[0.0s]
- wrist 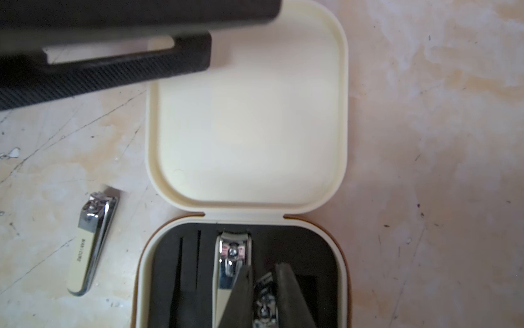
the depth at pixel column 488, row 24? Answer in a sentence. I'd say 14.8 centimeters.
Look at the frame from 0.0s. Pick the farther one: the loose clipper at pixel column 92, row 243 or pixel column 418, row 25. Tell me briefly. Looks like pixel column 418, row 25.
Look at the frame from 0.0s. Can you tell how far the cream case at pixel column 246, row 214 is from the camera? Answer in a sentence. That's 12.2 centimeters.
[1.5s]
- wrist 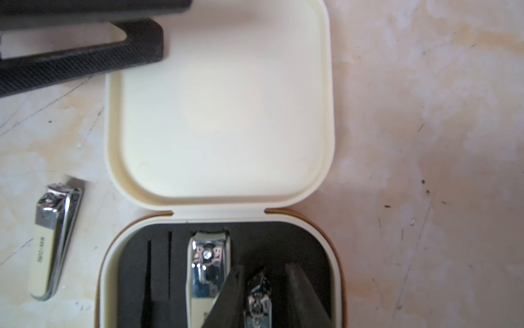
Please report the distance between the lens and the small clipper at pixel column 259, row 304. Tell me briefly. Estimated at 9.7 centimeters.
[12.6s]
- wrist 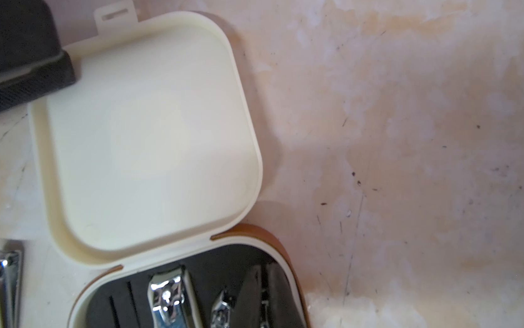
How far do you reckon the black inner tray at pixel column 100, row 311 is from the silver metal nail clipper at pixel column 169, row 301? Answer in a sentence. They're about 3.8 centimeters apart.
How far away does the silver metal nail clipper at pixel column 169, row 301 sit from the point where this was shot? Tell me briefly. Maybe 10.3 centimeters.
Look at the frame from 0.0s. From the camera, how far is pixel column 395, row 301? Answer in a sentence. It's about 12.5 centimeters away.
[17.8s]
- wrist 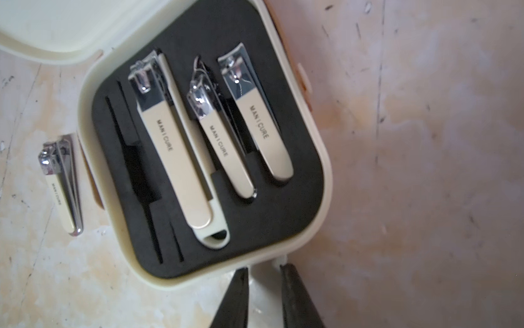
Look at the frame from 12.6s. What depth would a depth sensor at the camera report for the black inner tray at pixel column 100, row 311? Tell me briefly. 10.8 centimeters, roughly.
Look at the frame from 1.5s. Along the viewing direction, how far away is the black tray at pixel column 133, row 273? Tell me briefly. Maybe 10.5 centimeters.
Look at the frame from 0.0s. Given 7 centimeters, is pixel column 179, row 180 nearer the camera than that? No.
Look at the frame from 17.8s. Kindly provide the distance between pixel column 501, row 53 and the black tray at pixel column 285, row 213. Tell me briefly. Roughly 9.5 centimeters in a straight line.
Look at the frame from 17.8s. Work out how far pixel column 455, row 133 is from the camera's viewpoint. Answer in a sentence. The depth is 8.1 centimeters.
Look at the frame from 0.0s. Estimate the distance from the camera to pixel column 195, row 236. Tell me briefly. 11.9 centimeters or so.
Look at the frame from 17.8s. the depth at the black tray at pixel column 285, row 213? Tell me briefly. Depth: 8.6 centimeters.
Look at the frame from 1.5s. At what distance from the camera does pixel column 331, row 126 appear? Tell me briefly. Maybe 11.7 centimeters.
